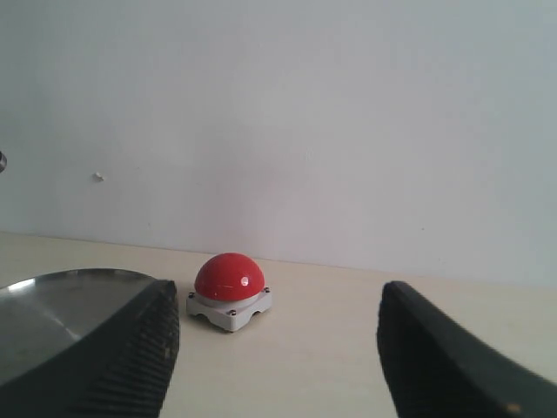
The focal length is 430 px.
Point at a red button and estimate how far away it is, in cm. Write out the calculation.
Position in the image: (231, 276)
Edges: (197, 276), (263, 276)
Size in the image = 263 − 197 = 66 px
Real size ≈ 8.4 cm
Distance from the camera = focal length × real size ÷ size in the image = 430 × 8.4 ÷ 66 = 54.7 cm
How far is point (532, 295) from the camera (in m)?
0.636
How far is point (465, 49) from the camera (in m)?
0.579
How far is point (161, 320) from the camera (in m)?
0.102
